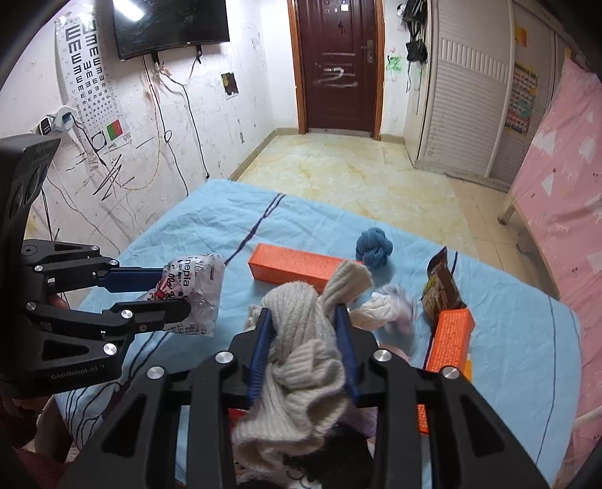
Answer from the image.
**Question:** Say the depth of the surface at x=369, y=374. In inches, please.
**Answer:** Approximately 3 inches

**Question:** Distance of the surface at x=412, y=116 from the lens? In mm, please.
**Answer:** Approximately 1679 millimeters

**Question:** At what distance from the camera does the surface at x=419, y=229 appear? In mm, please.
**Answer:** Approximately 1293 millimeters

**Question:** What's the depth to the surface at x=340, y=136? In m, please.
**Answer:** Approximately 2.27 meters

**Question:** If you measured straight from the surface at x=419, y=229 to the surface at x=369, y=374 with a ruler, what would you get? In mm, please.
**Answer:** Approximately 1424 millimeters

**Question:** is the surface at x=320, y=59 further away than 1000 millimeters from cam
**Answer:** Yes

